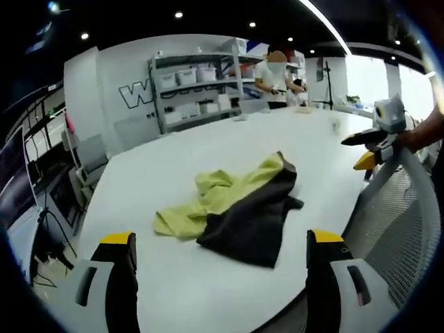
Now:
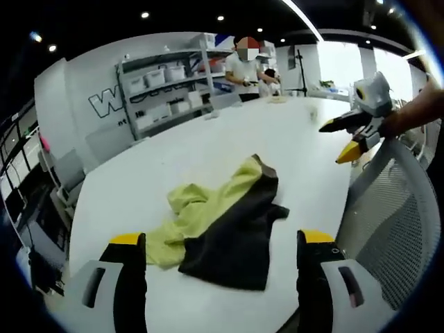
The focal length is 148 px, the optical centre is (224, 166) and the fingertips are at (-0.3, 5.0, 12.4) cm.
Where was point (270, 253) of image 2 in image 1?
[282, 235]
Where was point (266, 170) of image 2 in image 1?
[287, 165]
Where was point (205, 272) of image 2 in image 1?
[220, 246]
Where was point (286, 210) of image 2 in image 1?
[301, 203]
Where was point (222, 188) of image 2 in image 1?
[246, 176]
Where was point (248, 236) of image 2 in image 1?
[264, 218]
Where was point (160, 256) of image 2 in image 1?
[181, 228]
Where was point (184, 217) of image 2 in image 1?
[209, 197]
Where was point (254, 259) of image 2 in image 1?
[267, 238]
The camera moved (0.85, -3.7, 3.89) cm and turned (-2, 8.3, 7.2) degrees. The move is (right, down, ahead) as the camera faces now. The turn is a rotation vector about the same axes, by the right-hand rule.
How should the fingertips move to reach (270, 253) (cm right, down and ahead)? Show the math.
Same point in image 1: (282, 235)
Lens distortion: too large to triangulate
Depth by eye ≈ 19.8 cm
Right of the camera ≈ 7.3 cm
Down from the camera ≈ 14.0 cm
Offset = (right, down, depth) - fingertips = (7.3, 14.0, 19.8) - (-0.3, 5.0, 12.4) = (7.6, 9.0, 7.4) cm
Between the fingers? no
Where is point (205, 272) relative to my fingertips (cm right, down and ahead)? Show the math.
Same point in image 1: (220, 246)
Lens distortion: too large to triangulate
Depth by eye ≈ 17.4 cm
Right of the camera ≈ -2.9 cm
Down from the camera ≈ 15.6 cm
Offset = (right, down, depth) - fingertips = (-2.9, 15.6, 17.4) - (-0.3, 5.0, 12.4) = (-2.6, 10.6, 5.0) cm
Between the fingers? no
